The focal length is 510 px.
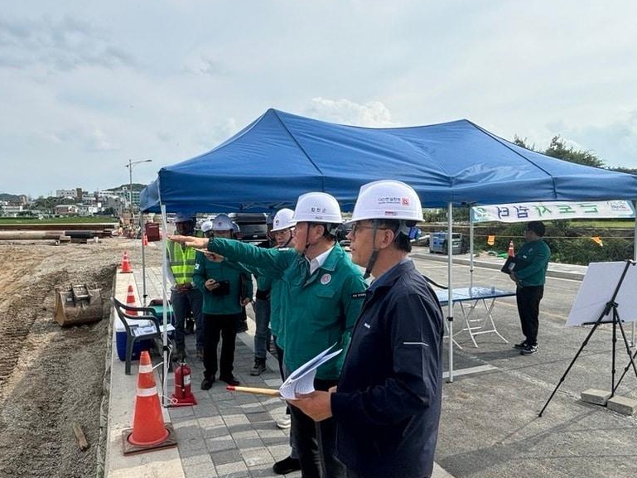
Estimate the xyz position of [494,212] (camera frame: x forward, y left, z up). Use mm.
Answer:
(6495, -2160, 307)

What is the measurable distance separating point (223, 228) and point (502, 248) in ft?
71.1

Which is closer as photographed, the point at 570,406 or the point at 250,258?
the point at 250,258

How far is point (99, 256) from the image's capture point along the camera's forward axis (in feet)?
76.1

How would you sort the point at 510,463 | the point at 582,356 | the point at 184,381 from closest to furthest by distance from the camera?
1. the point at 510,463
2. the point at 184,381
3. the point at 582,356

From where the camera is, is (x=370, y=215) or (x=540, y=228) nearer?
(x=370, y=215)

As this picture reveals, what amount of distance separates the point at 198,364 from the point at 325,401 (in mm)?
5332

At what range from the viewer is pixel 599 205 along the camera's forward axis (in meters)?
6.97

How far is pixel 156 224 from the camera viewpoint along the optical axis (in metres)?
11.8

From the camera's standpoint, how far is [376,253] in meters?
2.19

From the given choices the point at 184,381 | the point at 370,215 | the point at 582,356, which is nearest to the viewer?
the point at 370,215

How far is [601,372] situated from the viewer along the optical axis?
21.7ft

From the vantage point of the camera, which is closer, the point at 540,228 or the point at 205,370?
the point at 205,370

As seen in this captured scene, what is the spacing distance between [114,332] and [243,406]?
2.87 m

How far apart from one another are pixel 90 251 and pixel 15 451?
2168cm

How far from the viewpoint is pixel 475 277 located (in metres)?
15.4

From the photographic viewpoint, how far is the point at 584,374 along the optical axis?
6.58 metres

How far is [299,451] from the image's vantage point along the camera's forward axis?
10.7ft

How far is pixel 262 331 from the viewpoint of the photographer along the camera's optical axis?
21.7 ft

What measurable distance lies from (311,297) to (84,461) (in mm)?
3760

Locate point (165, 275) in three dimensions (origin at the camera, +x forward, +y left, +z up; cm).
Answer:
(562, 175, -42)

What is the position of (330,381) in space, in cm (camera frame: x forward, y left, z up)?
(313, -6, -90)

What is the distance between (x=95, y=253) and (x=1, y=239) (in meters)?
9.48
